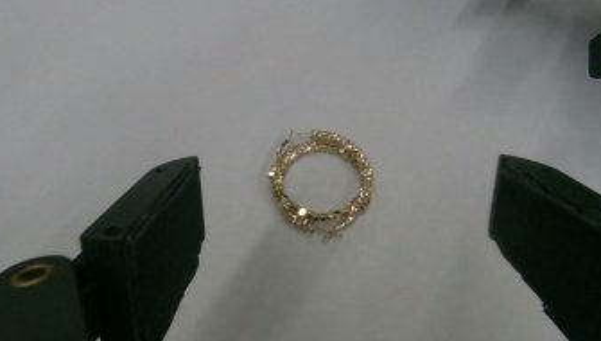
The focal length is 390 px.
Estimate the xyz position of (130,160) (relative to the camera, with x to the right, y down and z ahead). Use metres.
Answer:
(-0.074, -0.004, 0.171)

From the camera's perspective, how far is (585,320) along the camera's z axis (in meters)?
0.069

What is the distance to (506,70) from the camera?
219 mm

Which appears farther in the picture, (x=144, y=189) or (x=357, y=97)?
(x=357, y=97)

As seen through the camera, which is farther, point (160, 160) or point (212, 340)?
point (160, 160)

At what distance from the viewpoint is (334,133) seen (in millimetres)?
185

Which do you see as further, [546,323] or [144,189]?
[546,323]

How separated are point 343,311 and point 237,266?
0.143ft

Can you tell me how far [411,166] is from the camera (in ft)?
0.596

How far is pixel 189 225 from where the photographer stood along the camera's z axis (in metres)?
0.086

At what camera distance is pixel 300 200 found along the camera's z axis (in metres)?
0.168

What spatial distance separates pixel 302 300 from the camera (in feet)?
0.485

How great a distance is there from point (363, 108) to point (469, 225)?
0.244 ft

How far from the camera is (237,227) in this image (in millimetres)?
160

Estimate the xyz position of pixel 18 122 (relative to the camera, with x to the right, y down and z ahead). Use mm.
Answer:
(-127, -21, 175)

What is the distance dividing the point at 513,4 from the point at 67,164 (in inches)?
10.93
